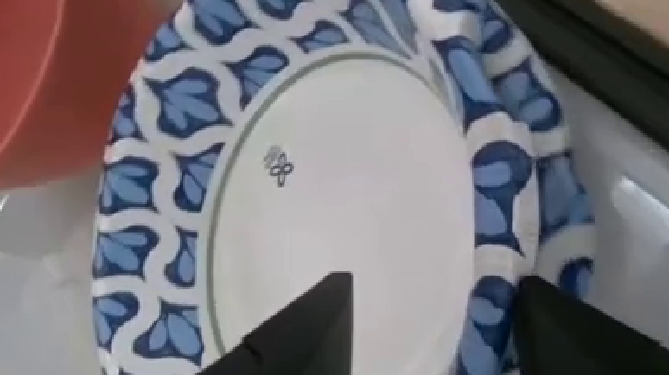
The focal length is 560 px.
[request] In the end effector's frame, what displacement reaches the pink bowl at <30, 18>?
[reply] Left by 7.8 in, up by 1.8 in, forward by 8.6 in.
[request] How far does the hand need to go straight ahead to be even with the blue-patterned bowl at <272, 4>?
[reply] 4.3 in.
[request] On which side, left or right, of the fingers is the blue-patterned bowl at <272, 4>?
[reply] Left.
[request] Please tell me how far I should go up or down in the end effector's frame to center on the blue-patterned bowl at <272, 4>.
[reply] Up by 2.1 in.
